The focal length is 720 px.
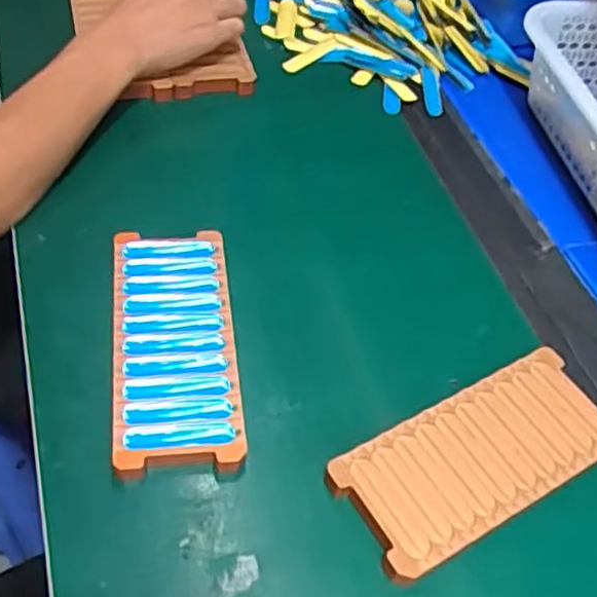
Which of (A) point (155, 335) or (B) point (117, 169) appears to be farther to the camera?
(B) point (117, 169)

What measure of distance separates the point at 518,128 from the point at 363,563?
43.1cm

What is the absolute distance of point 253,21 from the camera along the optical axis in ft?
2.272

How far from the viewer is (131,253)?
0.480 meters

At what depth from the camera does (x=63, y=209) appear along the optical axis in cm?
51.2

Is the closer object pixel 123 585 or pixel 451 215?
pixel 123 585

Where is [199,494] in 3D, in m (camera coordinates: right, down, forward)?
(-0.055, 0.110, 0.399)

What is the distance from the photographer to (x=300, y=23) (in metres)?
0.702

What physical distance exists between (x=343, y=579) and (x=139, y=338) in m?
0.182

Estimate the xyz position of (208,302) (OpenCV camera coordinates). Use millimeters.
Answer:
(-59, 3, 461)

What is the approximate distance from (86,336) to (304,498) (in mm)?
170

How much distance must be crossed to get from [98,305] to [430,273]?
240 millimetres

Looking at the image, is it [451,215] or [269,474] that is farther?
[451,215]

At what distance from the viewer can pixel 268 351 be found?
0.471 metres

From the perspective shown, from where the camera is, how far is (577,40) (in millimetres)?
665

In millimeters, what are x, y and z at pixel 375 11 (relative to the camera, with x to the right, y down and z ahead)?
(72, -270, 680)

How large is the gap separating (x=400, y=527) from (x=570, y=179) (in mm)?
363

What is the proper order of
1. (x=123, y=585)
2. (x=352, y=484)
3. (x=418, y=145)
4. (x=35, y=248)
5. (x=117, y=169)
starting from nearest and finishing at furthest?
1. (x=123, y=585)
2. (x=352, y=484)
3. (x=35, y=248)
4. (x=117, y=169)
5. (x=418, y=145)

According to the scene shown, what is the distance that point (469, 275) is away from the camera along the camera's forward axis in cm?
53.9

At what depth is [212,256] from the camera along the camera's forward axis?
0.489 metres

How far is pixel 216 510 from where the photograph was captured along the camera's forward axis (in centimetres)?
39.4

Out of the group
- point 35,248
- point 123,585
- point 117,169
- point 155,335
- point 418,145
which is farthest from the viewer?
point 418,145

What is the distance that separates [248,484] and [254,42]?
44.1 cm
